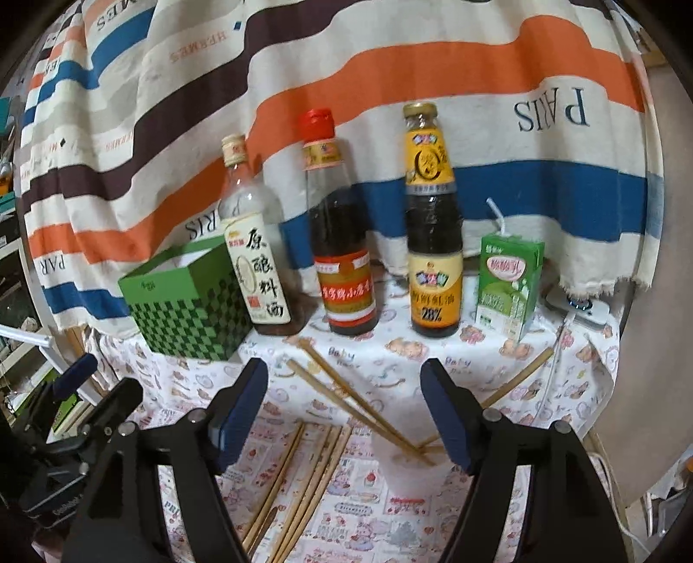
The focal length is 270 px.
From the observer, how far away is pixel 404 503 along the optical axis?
228 mm

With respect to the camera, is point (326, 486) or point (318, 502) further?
point (326, 486)

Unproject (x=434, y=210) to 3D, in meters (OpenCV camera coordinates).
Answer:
(0.082, -0.075, 0.224)

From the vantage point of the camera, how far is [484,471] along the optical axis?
0.166 ft

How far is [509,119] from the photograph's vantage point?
7.72 inches

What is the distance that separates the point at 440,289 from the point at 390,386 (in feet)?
0.445

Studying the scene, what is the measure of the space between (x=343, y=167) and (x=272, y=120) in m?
0.101

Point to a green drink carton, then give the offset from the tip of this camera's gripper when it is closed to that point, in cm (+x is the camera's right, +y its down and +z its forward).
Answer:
[509,286], offset (17.0, -4.2, 10.8)

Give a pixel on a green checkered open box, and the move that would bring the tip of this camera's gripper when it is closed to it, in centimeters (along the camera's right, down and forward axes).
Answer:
(186, 303), offset (-18.5, -2.3, 14.1)

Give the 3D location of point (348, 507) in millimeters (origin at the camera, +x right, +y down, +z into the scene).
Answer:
(5, 252, 234)

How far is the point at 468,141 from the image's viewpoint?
0.218 m

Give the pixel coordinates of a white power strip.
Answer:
(581, 305)

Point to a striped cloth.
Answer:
(390, 65)

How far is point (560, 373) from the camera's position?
0.237m

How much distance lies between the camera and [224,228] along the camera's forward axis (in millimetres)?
280

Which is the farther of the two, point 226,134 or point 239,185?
point 226,134

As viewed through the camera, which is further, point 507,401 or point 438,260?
point 507,401

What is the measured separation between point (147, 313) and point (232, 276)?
0.462 feet

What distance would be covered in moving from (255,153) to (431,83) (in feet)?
0.698

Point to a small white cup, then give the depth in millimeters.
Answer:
(407,472), 189 millimeters

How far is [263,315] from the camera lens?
0.325 metres

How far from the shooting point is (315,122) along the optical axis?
8.78 inches
